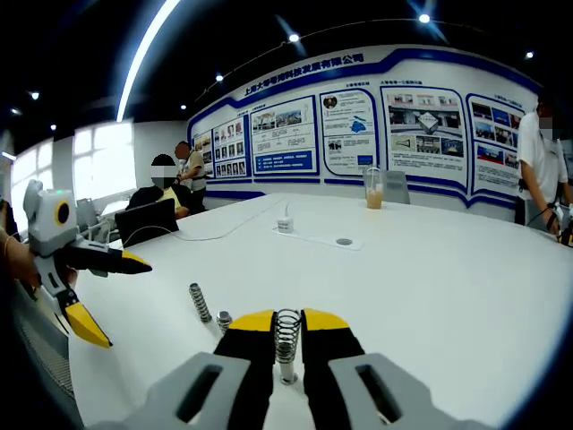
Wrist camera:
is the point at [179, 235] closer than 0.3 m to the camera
No
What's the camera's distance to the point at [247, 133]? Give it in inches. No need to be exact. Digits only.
111
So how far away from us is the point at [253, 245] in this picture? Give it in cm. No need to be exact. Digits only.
45
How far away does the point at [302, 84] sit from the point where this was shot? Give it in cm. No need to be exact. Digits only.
202
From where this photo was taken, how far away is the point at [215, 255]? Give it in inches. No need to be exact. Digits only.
16
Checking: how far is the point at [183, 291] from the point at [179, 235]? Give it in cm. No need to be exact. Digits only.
34
